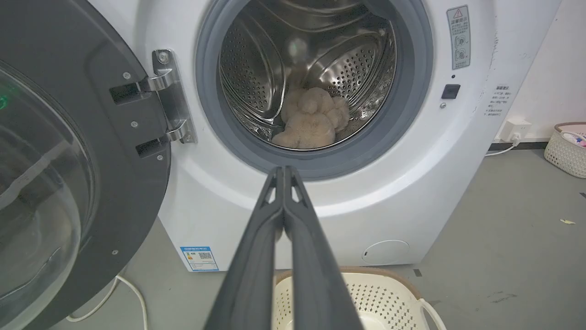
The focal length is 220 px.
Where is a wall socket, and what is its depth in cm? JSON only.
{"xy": [518, 126], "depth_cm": 91.8}
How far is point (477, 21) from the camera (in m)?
0.271
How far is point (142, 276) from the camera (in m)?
0.592
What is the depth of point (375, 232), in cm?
48.5
